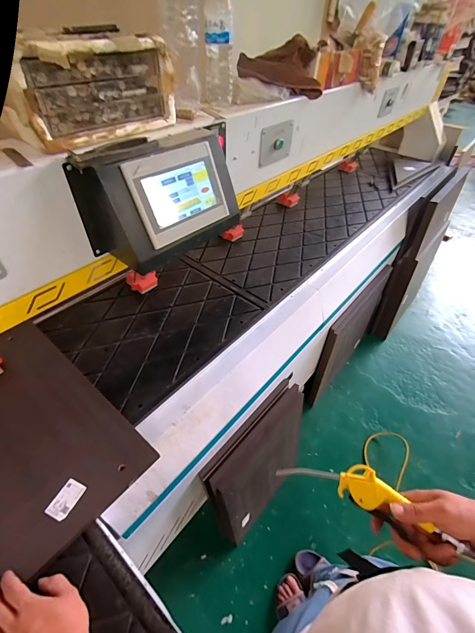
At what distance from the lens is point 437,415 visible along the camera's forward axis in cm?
161.5

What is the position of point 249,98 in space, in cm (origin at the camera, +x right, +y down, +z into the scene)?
(3.1, -54.3, 77.7)

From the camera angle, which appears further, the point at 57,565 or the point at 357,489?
the point at 57,565

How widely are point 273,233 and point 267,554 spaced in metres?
1.284

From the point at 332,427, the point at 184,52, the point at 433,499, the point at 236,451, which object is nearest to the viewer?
the point at 433,499

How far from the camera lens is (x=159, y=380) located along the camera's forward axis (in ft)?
2.491

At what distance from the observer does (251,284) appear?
102.4cm

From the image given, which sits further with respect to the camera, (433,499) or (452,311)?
(452,311)

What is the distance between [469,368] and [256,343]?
1649 millimetres

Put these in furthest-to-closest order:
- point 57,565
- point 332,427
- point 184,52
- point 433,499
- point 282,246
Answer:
point 332,427 → point 282,246 → point 184,52 → point 57,565 → point 433,499

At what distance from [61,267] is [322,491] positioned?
4.495 feet

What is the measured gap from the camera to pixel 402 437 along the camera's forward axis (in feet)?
5.012

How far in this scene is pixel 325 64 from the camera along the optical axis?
2.948ft

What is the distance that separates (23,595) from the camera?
1.440ft

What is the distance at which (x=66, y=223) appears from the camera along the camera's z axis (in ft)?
1.830

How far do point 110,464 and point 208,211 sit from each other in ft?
1.790

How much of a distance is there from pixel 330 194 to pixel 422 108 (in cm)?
82.0

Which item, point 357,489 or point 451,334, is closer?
point 357,489

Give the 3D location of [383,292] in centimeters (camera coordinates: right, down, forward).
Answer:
(82.1, -13.2, 172.6)

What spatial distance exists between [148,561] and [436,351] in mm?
1906

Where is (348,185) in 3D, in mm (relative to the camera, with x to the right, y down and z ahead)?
(579, -681, 1607)

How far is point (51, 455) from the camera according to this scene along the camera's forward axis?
61.2cm

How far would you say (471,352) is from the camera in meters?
1.935
